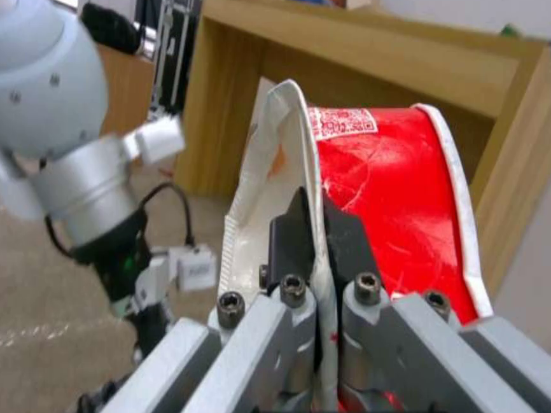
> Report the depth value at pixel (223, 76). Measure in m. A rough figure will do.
1.59 meters
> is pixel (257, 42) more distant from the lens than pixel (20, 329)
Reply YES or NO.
YES
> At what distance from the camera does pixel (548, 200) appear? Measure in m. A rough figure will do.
0.78 meters
